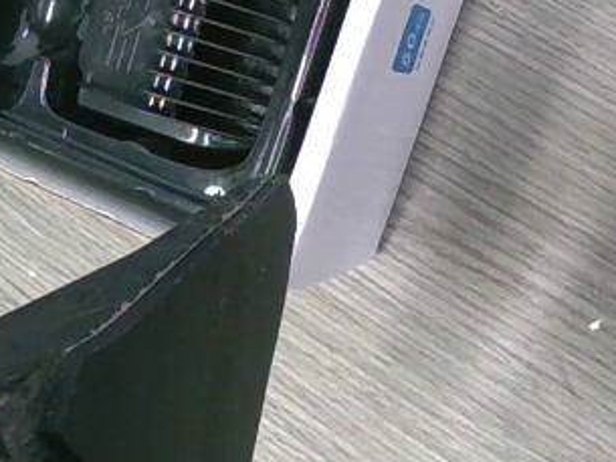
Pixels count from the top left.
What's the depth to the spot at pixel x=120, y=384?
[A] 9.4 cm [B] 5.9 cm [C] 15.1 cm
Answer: [A] 9.4 cm
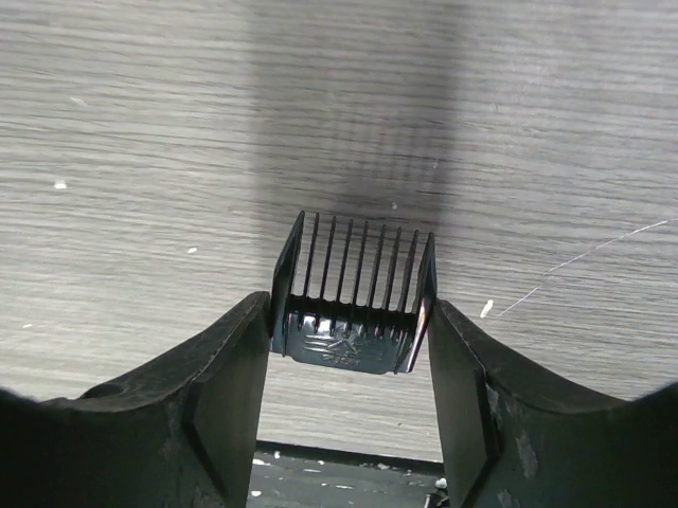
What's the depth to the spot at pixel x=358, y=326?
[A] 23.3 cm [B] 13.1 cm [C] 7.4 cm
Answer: [B] 13.1 cm
